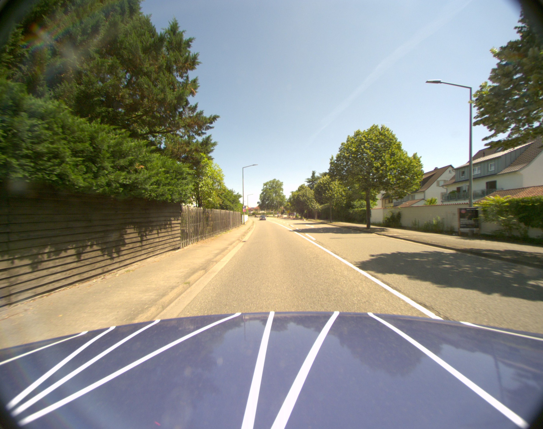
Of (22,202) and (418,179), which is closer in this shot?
(22,202)

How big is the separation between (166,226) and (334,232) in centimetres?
1536

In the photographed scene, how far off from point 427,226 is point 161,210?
17.2m

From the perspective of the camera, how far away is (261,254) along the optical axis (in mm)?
7882

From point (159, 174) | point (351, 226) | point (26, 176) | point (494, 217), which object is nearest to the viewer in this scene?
point (26, 176)

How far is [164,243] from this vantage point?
6.94m

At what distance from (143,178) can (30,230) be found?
233 centimetres

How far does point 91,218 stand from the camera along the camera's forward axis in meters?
4.25

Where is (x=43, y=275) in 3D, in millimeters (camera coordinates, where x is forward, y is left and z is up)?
(3425, 4112, -1064)

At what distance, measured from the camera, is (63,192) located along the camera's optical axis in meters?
3.14

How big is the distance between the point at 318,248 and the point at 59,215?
9.25 m

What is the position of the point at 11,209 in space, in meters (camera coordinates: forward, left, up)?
(3.00, 4.10, 0.10)

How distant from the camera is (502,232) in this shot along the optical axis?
8.78 m

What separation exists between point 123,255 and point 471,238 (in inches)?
619

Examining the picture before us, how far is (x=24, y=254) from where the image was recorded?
3156 mm

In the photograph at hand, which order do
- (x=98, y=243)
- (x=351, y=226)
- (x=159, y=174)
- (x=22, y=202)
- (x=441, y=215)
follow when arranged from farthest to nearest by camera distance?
(x=351, y=226), (x=441, y=215), (x=159, y=174), (x=98, y=243), (x=22, y=202)

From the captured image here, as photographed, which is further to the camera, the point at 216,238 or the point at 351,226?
the point at 351,226

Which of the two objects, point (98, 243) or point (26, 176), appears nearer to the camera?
point (26, 176)

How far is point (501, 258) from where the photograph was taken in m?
7.01

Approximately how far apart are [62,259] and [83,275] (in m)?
0.55

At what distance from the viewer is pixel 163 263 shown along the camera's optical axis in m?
6.32

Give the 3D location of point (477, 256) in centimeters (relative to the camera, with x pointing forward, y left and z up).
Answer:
(727, -781, -153)

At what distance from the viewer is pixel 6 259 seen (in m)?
2.94
